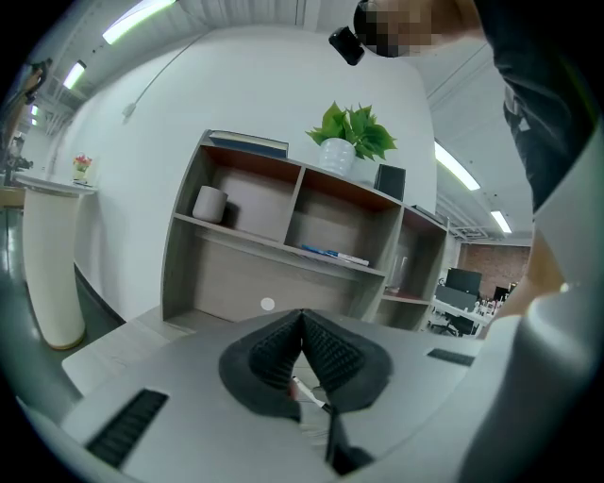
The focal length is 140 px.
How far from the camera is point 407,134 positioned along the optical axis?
19.52 inches

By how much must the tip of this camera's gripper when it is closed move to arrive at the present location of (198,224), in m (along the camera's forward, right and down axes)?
(0.200, -0.263, -0.095)

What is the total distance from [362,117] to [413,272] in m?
0.594

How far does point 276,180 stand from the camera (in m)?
0.454

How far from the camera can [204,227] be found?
418mm

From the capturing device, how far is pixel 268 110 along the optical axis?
44.7 centimetres

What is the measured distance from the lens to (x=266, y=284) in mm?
464

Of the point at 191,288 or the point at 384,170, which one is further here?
the point at 191,288

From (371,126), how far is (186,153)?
2.200 ft

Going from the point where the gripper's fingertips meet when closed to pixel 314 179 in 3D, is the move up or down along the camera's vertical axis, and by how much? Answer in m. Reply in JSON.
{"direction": "up", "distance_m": 0.226}

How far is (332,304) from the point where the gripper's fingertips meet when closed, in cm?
42.7

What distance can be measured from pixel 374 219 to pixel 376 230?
5.0cm

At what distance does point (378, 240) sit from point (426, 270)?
25.6 cm

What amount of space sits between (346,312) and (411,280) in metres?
0.304

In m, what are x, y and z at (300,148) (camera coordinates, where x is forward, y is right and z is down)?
(0.459, 0.000, -0.332)

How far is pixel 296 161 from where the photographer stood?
32.9 cm

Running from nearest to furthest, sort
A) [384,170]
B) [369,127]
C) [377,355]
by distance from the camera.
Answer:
[377,355]
[369,127]
[384,170]

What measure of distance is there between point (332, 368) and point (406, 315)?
60.8 cm

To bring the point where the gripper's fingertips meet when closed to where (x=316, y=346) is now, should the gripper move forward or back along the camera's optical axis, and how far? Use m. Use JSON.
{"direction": "back", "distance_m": 0.026}

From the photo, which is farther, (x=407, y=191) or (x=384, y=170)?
(x=407, y=191)

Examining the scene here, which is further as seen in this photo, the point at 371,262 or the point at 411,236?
the point at 411,236

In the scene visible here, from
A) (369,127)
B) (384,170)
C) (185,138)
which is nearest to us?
(369,127)

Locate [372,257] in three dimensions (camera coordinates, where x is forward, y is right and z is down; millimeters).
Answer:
(445, 240, 55)

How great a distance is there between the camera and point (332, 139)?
0.327 m

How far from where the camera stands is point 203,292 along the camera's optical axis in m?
0.438

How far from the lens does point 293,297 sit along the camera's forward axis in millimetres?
473

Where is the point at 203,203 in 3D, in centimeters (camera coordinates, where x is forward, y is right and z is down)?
(32.7, -25.7, -9.9)
